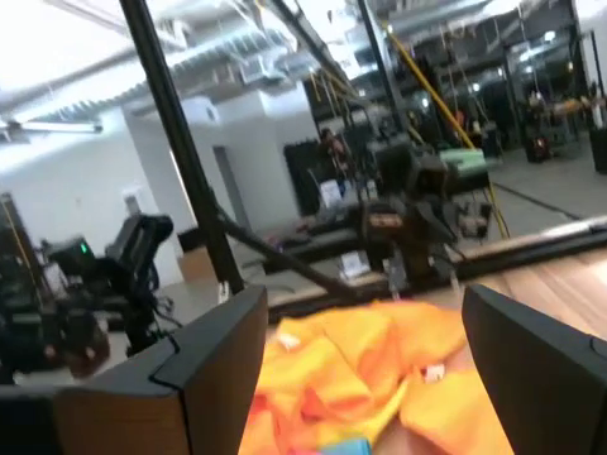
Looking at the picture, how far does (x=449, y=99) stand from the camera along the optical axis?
4834 mm

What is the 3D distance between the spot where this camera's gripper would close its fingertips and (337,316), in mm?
424

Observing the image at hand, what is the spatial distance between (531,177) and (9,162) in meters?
6.034

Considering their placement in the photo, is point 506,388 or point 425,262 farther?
point 425,262

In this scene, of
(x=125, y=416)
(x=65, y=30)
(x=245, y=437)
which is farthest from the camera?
(x=65, y=30)

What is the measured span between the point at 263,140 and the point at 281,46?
44.49 inches

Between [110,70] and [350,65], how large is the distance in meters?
2.600

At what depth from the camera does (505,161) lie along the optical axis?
15.996 feet

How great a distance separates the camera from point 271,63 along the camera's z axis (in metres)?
4.987

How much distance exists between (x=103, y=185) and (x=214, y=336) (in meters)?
5.424

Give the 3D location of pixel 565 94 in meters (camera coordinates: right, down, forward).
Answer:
(3.099, -1.576, 4.605)

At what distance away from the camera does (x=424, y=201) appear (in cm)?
54.7

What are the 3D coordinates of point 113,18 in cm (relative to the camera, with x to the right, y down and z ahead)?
(-176.8, -195.5, 397.6)

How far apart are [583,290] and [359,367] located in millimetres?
356

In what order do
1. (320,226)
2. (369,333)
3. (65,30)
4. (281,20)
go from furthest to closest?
1. (281,20)
2. (65,30)
3. (320,226)
4. (369,333)

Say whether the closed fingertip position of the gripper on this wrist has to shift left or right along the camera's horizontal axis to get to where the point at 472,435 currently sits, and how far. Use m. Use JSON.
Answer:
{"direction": "right", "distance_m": 0.121}

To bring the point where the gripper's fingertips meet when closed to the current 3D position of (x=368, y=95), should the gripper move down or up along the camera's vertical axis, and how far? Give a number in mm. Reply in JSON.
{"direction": "up", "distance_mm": 1526}

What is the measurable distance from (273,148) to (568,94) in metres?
3.573

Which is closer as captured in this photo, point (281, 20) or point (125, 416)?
point (125, 416)

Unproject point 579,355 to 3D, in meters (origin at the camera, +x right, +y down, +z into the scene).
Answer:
(0.046, 0.021, 0.064)

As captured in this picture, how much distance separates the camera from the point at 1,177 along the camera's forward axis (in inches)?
191.89

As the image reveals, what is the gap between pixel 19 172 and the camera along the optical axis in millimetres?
4888

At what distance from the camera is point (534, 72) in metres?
4.640

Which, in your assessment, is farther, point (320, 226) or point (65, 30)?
point (65, 30)

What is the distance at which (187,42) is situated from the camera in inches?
177.75

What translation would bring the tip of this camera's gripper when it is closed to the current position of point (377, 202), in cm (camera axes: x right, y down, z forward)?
(8.2, -5.3, 44.8)

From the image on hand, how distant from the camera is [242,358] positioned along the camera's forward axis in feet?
0.280
